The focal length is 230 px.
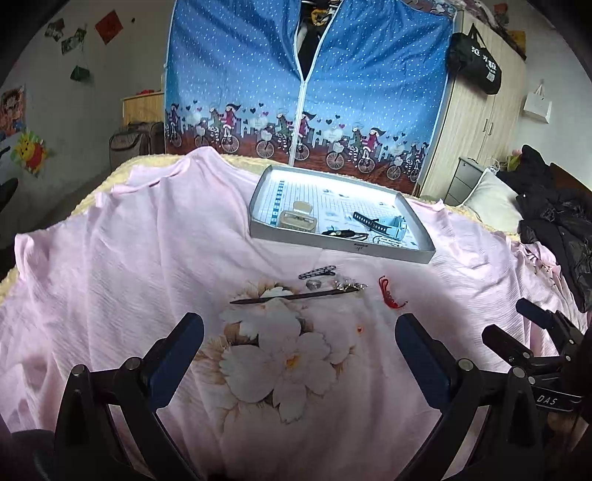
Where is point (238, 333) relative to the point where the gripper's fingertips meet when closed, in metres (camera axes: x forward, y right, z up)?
(0.054, -0.051, -0.038)

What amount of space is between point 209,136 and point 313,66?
2.117 feet

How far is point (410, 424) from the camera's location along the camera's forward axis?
14.5cm

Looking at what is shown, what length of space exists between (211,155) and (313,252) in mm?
341

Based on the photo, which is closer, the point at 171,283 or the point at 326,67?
the point at 171,283

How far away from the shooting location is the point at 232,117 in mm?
972

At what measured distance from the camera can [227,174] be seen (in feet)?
1.561

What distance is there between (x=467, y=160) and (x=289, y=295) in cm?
143.2

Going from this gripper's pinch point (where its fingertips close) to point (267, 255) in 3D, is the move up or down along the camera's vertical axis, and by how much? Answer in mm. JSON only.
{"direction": "up", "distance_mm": 26}

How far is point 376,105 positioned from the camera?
2.968 ft

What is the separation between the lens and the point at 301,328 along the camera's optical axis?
0.205 metres

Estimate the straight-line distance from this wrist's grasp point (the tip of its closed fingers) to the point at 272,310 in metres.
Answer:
0.093

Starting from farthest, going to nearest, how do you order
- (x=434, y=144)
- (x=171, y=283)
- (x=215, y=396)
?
(x=434, y=144)
(x=171, y=283)
(x=215, y=396)

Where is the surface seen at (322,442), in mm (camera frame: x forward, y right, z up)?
(131, 19, -153)

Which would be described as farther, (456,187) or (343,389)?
(456,187)

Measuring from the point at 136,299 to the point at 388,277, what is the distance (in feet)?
1.145

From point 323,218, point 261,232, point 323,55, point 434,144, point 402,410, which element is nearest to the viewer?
point 402,410

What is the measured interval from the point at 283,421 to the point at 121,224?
1.102 feet

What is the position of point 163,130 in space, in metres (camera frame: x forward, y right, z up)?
(1.044, -0.796, 0.707)

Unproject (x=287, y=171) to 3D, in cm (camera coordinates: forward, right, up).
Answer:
(53.0, -2.4, 18.9)

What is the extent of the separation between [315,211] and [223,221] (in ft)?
0.611

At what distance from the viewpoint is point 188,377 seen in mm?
135

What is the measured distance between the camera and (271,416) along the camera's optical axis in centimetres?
13.7

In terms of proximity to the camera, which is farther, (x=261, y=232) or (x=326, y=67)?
(x=326, y=67)

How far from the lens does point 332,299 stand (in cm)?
26.9

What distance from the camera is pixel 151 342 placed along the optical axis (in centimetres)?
15.1

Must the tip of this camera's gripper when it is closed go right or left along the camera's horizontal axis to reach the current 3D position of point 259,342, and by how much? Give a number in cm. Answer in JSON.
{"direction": "left", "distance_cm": 3.2}
